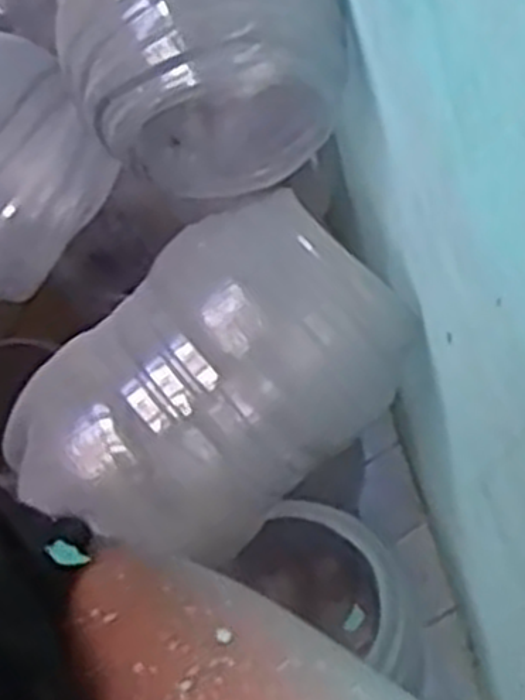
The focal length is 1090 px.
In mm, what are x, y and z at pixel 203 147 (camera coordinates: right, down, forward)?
(-58, -199, 1063)

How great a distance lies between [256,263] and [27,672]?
0.740 meters

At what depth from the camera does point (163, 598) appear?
31.1 cm

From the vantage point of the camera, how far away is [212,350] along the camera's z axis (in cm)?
94.4

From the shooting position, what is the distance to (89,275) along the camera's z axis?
128.9 cm

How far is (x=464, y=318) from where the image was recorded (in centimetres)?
80.8

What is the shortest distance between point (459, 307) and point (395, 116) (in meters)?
0.151

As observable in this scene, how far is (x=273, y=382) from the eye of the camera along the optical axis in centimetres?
108.5

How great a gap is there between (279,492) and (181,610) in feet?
2.320

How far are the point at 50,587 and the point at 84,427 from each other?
2.178ft

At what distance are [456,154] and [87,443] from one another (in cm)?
44.7

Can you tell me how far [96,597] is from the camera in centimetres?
31.5

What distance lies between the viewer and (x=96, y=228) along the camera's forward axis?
1.237 meters

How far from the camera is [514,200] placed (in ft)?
1.959

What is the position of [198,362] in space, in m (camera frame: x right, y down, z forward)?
(-0.055, 0.010, 0.962)

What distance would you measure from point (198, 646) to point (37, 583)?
0.050 meters

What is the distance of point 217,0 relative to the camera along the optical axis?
2.783ft

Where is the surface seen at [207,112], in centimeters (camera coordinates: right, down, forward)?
(-5.4, -23.0, 104.6)
